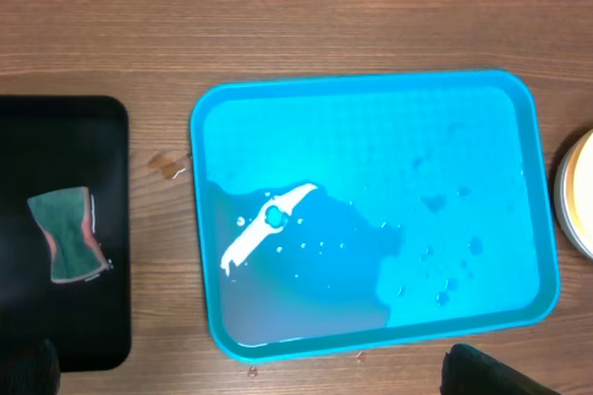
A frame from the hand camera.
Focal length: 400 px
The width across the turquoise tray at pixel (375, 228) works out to 41.5 cm.
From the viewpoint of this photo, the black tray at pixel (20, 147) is 41.9 cm away.
